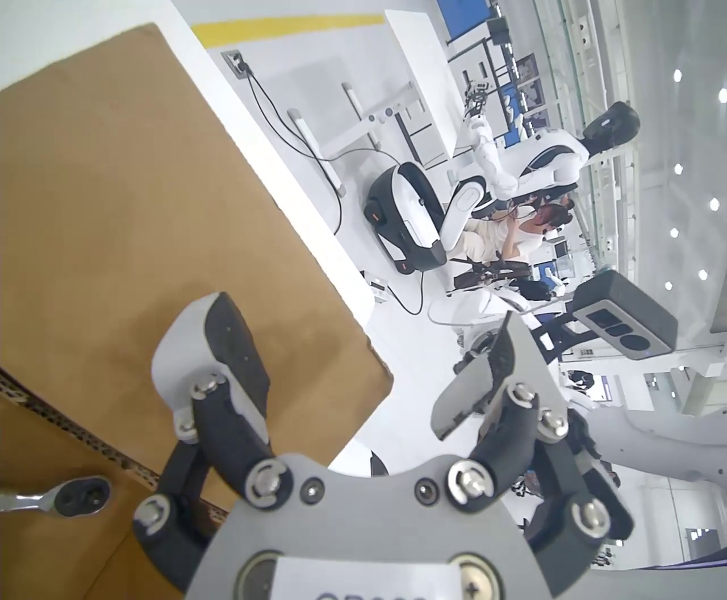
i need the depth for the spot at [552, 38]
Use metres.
Roughly 4.143 metres
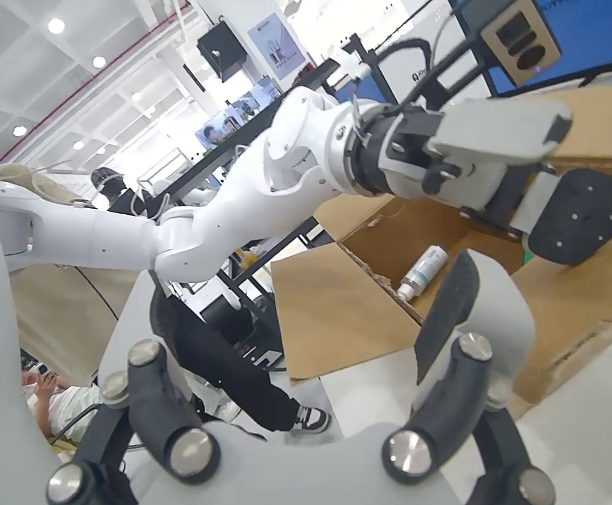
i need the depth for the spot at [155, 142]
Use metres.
Roughly 4.945 metres
